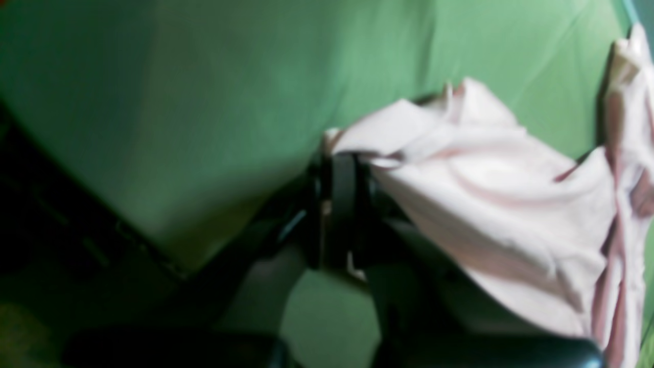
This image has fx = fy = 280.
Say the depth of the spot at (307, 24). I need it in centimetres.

The spot at (307, 24) sits about 19.3 centimetres away.

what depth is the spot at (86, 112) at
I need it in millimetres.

143 millimetres or so.

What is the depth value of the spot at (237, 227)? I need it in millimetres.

Around 173 millimetres.

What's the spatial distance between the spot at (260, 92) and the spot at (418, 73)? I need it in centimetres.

Close to 13.5 centimetres.

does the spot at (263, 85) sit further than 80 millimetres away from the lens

Yes.

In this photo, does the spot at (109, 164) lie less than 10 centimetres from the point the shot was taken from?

No.

